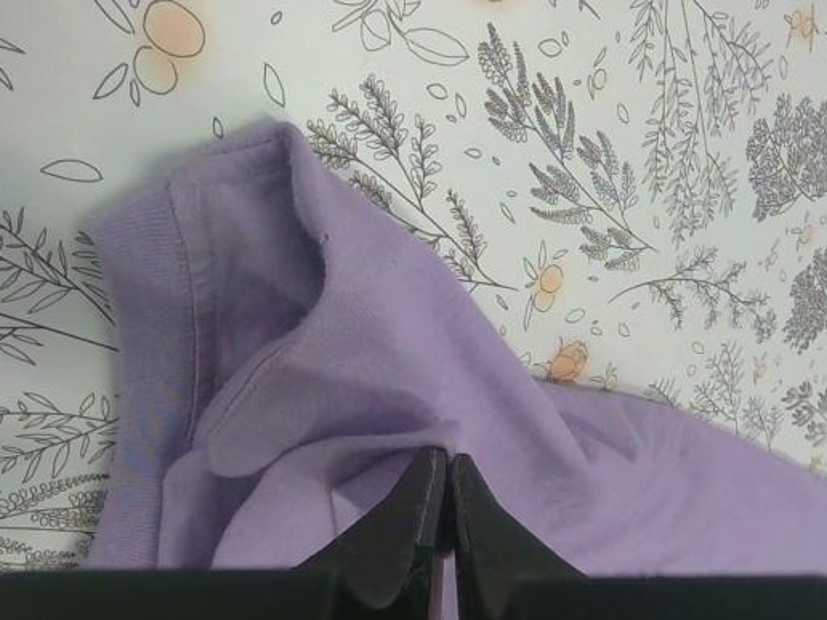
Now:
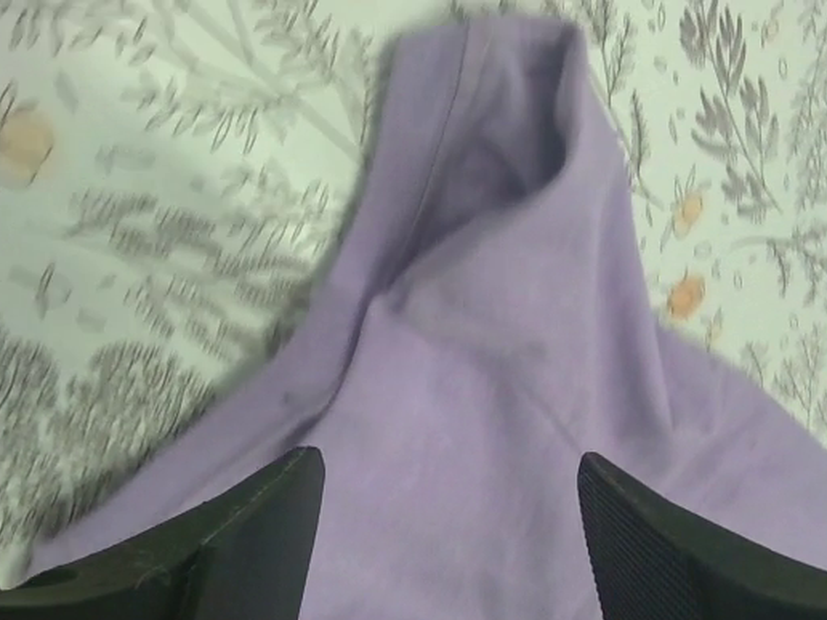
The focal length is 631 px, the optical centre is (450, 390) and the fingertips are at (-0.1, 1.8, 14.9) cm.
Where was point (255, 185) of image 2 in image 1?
[16, 416]
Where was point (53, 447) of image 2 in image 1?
out of view
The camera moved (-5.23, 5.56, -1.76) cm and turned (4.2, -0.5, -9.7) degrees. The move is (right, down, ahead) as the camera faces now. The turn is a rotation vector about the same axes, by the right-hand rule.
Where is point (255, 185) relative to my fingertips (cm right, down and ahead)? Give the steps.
Match in image 1: (16, 416)
Lens distortion: small
With the camera's turn undone = (16, 416) rotated by (-4.2, 0.5, 9.7) degrees = (21, 389)
Disparity in x = 21 - 255 = -234 px
Pixels from centre = 21 - 450 = -429 px
Depth = (focal length * move right - pixels from centre * move ahead) / disparity = (631 * (-5.23) - (-429) * (-1.76)) / (-234) = (-3300.13 - 755.04) / (-234) = -4055.17 / (-234) = 17.3 cm
Right of the camera = (x - centre x) * depth / focal length = (255 - 450) * 17.3 / 631 = -5.3 cm
Down from the camera = (y - centre y) * depth / focal length = (185 - 390) * 17.3 / 631 = -5.6 cm
Offset = (right, down, depth) - fingertips = (-5.3, -5.6, 17.3) - (-0.1, 1.8, 14.9) = (-5.2, -7.4, 2.4) cm
Between the fingers? no
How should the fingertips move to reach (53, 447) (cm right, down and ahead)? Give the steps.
Match in image 1: out of view, so can't triangulate
Estimated depth: about 17.5 cm
Right of the camera: about -11.2 cm
Down from the camera: about 1.6 cm
Offset = (right, down, depth) - fingertips = (-11.2, 1.6, 17.5) - (-0.1, 1.8, 14.9) = (-11.1, -0.2, 2.6) cm
Between the fingers? no
